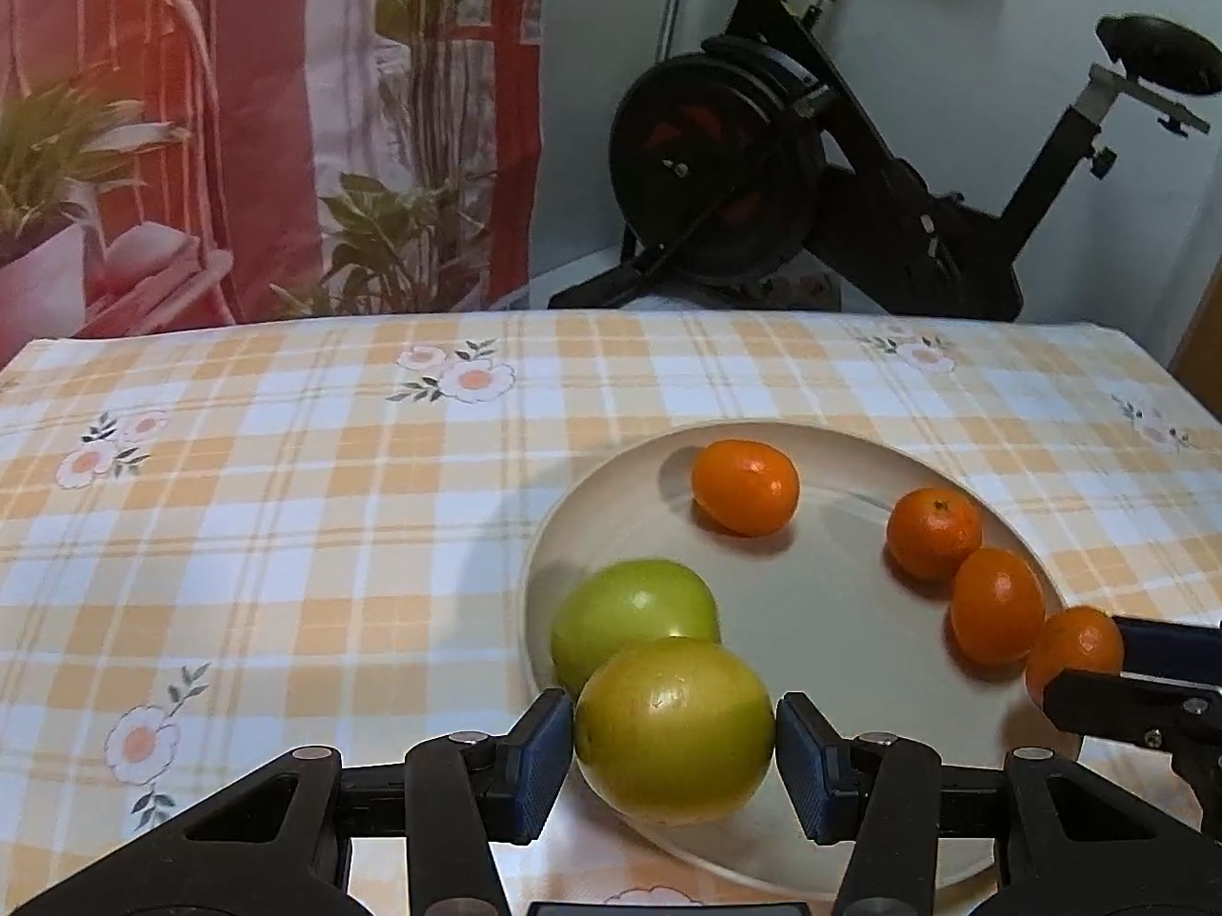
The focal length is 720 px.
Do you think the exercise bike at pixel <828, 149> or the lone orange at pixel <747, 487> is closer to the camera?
The lone orange
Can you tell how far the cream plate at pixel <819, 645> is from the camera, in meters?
Approx. 0.244 meters
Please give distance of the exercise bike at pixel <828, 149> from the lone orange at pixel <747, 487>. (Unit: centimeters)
Approx. 111.7 centimeters
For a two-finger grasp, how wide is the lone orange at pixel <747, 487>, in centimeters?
Approx. 4.1 centimeters
